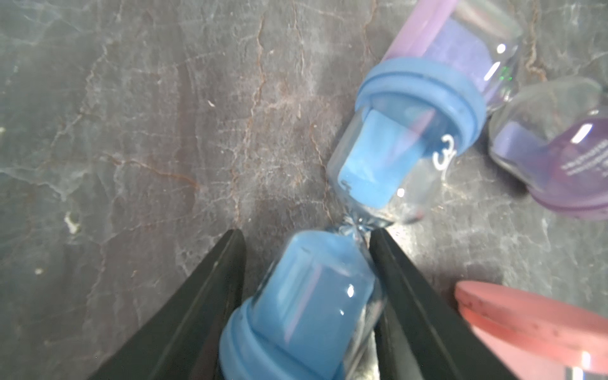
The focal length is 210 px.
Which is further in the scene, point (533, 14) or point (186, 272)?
point (533, 14)

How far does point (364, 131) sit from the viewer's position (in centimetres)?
8.7

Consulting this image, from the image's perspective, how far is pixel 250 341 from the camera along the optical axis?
0.064m

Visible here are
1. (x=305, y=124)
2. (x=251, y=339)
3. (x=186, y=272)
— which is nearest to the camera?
(x=251, y=339)

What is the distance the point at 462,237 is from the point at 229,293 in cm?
11.2

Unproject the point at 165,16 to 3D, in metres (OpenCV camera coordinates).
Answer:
(-0.088, -0.099, 0.135)

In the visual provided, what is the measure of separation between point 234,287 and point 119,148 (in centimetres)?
8.9

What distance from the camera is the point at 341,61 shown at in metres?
0.130

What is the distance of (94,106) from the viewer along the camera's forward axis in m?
0.112

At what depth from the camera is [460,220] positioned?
0.362ft

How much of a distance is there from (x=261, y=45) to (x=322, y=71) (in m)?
0.042

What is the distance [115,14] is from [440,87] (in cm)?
18.8

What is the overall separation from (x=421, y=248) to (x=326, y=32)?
13.2cm

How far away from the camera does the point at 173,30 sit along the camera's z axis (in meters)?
0.132

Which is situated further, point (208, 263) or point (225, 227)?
point (225, 227)

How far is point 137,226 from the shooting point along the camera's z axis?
97 millimetres

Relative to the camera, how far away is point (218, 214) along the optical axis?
0.333ft

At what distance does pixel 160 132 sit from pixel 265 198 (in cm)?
6.5

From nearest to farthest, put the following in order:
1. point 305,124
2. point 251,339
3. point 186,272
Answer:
point 251,339, point 186,272, point 305,124

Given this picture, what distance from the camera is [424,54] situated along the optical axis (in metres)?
0.082

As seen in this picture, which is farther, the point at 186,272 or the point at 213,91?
the point at 213,91

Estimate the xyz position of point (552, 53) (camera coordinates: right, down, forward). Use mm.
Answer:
(154, -75, 131)

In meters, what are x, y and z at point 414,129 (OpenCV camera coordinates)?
(0.042, -0.020, 0.082)
